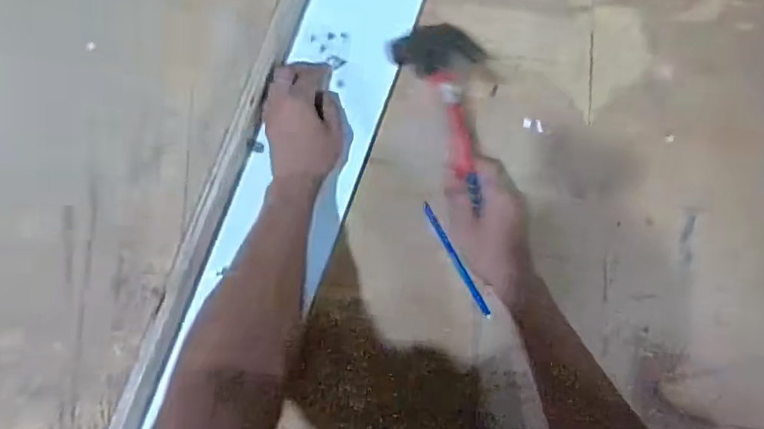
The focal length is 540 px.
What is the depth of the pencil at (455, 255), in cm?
66.5
